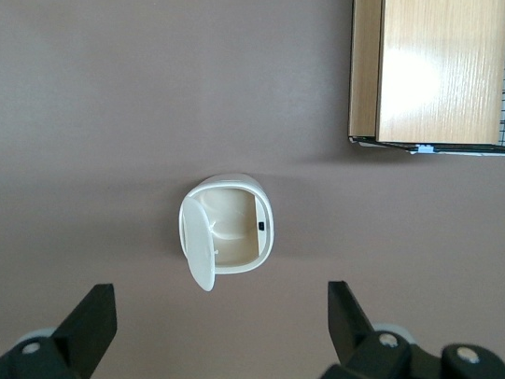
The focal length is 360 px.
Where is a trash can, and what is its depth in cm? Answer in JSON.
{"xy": [225, 231], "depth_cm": 64.3}
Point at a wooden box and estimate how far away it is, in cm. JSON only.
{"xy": [435, 38], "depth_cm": 45.8}
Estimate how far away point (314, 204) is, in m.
0.639
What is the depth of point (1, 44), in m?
0.626
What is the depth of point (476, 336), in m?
0.653
